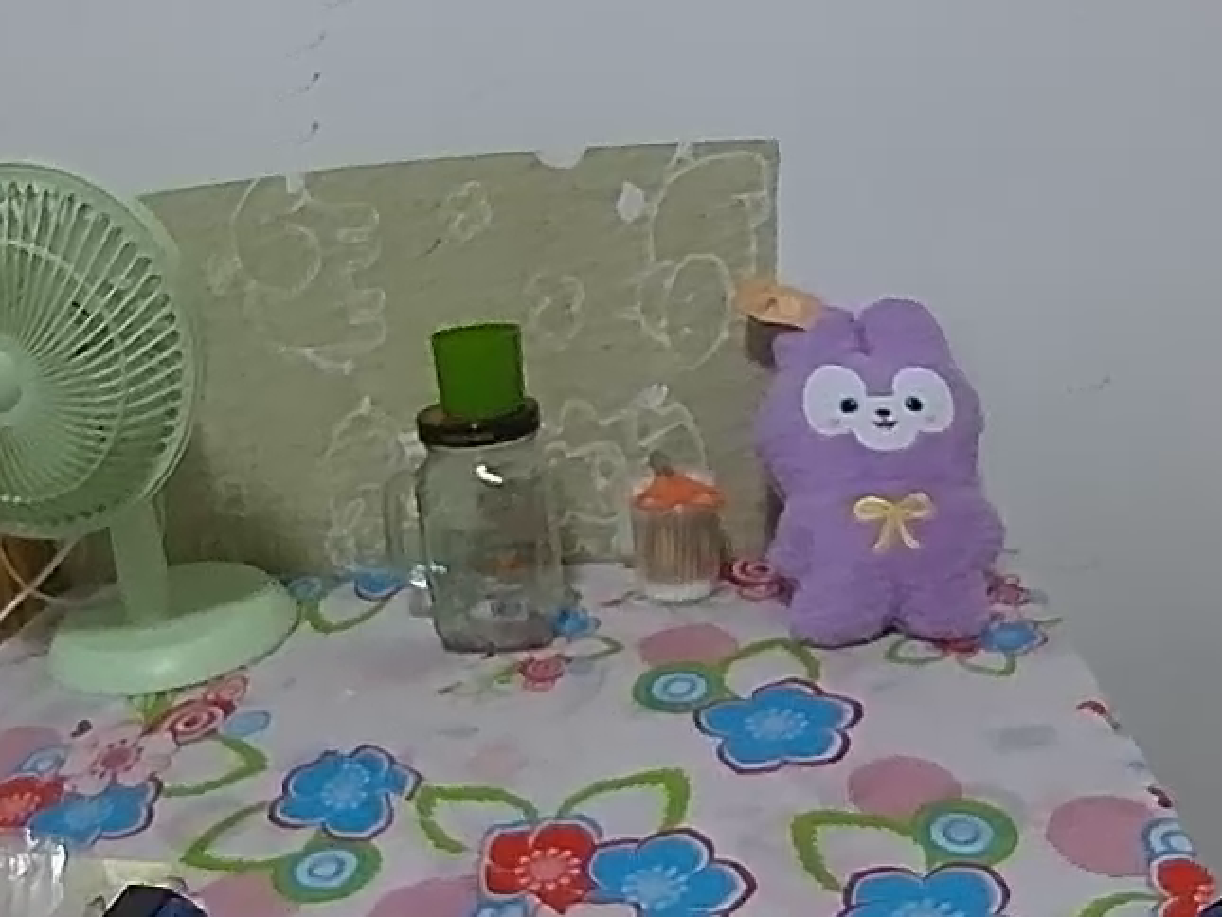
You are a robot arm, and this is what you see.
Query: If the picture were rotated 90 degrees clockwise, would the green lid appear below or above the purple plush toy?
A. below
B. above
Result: B
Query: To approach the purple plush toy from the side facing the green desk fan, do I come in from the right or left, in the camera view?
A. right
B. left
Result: B
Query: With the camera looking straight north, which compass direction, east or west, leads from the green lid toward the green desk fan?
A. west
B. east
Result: A
